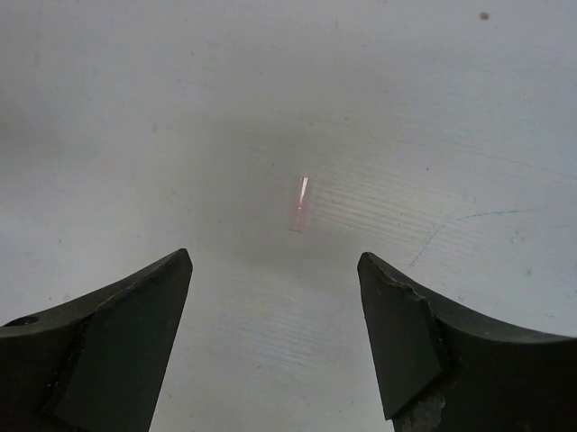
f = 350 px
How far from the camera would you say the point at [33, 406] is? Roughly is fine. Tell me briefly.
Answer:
Somewhere near 6 cm.
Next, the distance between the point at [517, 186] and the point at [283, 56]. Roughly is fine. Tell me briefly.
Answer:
~19 cm
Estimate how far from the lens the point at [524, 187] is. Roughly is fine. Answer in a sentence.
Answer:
It's roughly 24 cm from the lens.
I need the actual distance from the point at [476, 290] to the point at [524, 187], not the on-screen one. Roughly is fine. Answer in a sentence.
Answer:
The distance is about 8 cm.
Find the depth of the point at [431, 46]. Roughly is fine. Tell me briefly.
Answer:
Around 25 cm.
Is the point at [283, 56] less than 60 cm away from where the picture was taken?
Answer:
yep
